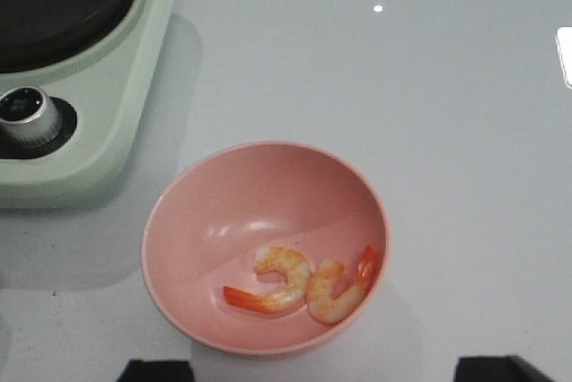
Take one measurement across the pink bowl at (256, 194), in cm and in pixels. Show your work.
Actual size ≈ 12.6 cm
Edges: (244, 353), (286, 143)
Apparent size = sqrt((286 - 244)^2 + (353 - 143)^2) = 214 px
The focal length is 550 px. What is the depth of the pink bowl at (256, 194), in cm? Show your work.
Depth = focal length * actual size / apparent size = 550 * 12.6 / 214 = 32.4 cm
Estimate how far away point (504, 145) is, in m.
0.404
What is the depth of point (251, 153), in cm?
33.4
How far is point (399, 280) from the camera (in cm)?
35.2
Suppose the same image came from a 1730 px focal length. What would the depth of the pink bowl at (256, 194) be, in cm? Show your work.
Depth = focal length * actual size / apparent size = 1730 * 12.6 / 214 = 101.9 cm
